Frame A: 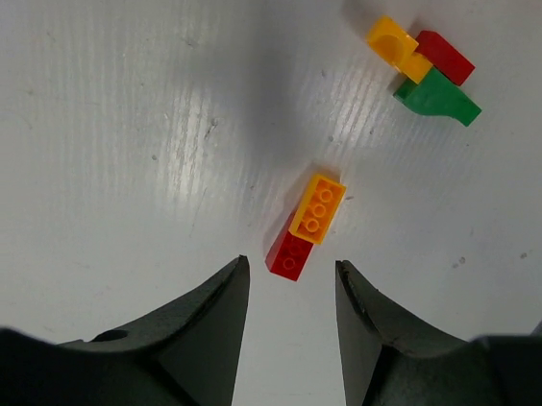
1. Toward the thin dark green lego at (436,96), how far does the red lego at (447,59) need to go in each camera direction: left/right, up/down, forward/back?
2 millimetres left / 13 millimetres down / 6 millimetres forward
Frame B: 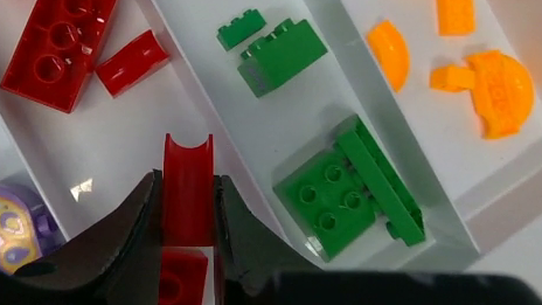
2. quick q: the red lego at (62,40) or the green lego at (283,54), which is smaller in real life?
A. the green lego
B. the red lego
A
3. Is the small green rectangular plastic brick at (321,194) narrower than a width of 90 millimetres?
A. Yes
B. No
A
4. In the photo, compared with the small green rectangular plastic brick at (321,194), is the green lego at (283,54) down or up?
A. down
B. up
B
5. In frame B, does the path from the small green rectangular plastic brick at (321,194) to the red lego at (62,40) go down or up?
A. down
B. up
B
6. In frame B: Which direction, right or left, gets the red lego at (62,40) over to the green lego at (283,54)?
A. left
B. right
B
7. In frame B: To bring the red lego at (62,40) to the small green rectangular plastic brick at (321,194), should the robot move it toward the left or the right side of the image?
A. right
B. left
A
